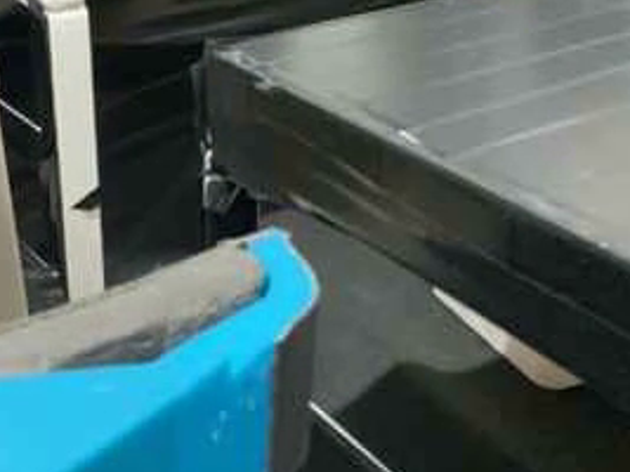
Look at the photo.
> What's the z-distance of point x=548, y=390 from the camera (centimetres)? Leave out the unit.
39.4
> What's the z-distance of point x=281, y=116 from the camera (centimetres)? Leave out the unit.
22.2
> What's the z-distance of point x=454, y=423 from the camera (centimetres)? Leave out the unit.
37.4
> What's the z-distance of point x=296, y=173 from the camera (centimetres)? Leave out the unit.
22.4
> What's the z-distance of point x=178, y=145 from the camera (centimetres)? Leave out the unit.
55.2
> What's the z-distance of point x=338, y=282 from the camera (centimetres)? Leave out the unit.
45.0
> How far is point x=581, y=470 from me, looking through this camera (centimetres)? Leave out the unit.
35.9
